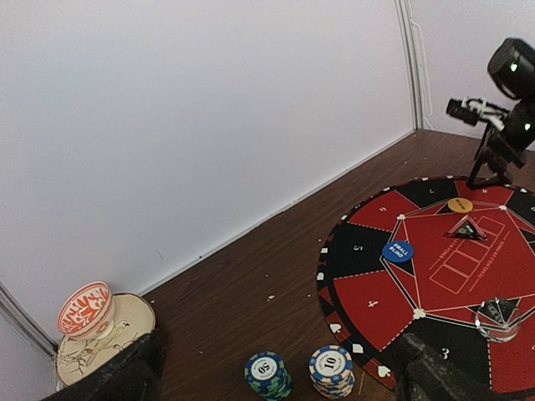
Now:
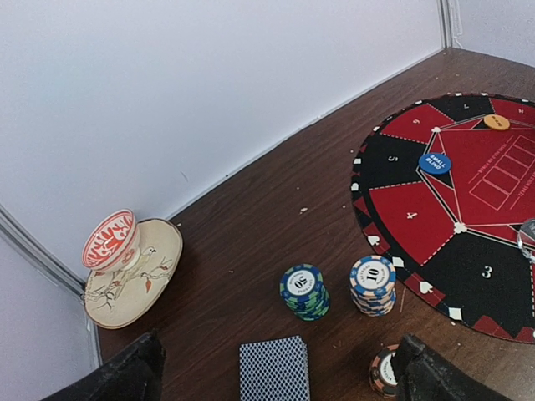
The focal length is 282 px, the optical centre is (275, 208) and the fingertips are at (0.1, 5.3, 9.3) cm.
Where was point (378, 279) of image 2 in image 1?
[335, 367]
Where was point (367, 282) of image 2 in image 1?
[325, 370]
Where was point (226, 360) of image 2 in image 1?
out of view
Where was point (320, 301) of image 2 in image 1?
[282, 385]
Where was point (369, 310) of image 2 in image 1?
[328, 393]
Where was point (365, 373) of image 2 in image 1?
out of view
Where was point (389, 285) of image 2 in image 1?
[345, 372]
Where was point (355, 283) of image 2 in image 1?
[314, 371]
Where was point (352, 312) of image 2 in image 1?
[312, 395]
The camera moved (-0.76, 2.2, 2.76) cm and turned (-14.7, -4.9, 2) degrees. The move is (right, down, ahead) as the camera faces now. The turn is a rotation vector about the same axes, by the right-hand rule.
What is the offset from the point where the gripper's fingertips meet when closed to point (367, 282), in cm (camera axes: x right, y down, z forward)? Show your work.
In image 1: (325, 370)
Lens distortion: too large to triangulate
Depth ~ 22.5 cm
Right of the camera ~ 7.8 cm
Down from the camera ~ 6.3 cm
Offset = (right, down, depth) - fingertips = (7.8, 6.3, 22.5) - (0.1, 5.3, 9.3) = (7.7, 1.0, 13.2) cm
Between the fingers? no
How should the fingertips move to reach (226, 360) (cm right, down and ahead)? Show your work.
In image 1: out of view, so can't triangulate
Depth ~ 26.5 cm
Right of the camera ~ -5.2 cm
Down from the camera ~ 16.0 cm
Offset = (right, down, depth) - fingertips = (-5.2, 16.0, 26.5) - (0.1, 5.3, 9.3) = (-5.3, 10.7, 17.2) cm
Between the fingers? no
